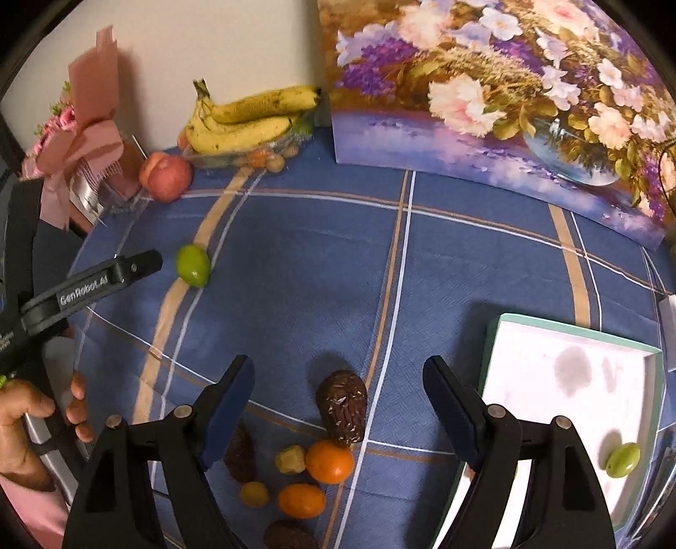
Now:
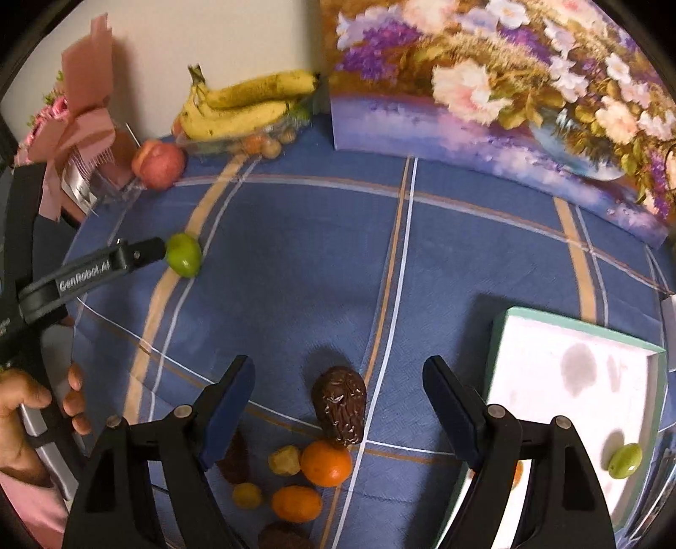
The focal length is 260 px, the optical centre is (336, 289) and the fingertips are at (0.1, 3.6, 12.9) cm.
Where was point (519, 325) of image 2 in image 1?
[512, 331]
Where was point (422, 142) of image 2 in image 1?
[420, 155]
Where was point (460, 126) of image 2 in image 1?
[456, 139]
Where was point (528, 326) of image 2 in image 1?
[521, 331]
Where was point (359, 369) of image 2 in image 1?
[360, 373]
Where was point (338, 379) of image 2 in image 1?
[341, 382]
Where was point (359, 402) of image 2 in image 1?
[360, 403]
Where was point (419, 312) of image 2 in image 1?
[418, 317]
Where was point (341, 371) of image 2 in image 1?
[343, 375]
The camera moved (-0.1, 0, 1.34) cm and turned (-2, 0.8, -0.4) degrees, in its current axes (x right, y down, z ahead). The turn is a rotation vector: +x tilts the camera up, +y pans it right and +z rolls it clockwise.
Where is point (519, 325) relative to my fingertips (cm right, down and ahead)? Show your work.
Same point in image 1: (512, 331)
Lens distortion: too large to triangulate
Depth by eye: about 17.3 cm
Right of the camera: about 15.0 cm
Down from the camera: about 3.0 cm
Offset = (right, down, depth) - fingertips = (15.0, 3.0, 17.3) - (0.1, 3.6, 12.9) = (14.9, -0.6, 4.4) cm
Between the fingers? no
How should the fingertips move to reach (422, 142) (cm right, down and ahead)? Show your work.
Same point in image 1: (420, 155)
Lens distortion: too large to triangulate
Depth by eye: about 25.0 cm
Right of the camera: about 9.8 cm
Down from the camera: about -16.9 cm
Offset = (right, down, depth) - fingertips = (9.8, -16.9, 25.0) - (0.1, 3.6, 12.9) = (9.7, -20.5, 12.1) cm
Between the fingers? no
